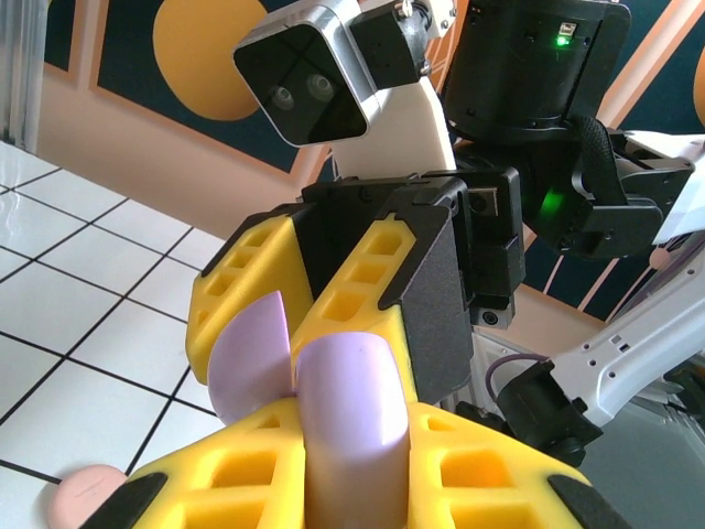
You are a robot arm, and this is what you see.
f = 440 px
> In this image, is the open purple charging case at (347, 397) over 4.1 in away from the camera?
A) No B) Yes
A) No
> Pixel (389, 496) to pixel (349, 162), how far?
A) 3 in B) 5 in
B) 5 in
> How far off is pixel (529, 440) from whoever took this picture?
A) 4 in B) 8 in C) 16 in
C) 16 in
